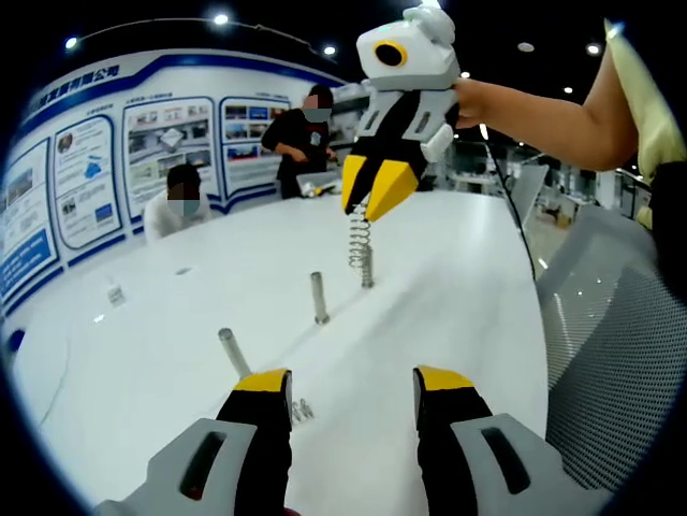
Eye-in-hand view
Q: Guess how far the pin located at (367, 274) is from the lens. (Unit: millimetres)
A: 303 millimeters
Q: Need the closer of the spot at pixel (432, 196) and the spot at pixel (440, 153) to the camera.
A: the spot at pixel (440, 153)
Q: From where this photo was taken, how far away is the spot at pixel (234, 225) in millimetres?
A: 765 millimeters
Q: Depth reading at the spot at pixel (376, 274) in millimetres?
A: 346 millimeters
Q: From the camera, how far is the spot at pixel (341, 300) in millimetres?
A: 286 millimeters
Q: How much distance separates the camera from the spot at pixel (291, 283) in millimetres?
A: 334 millimeters
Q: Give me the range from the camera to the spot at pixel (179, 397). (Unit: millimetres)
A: 138 millimeters
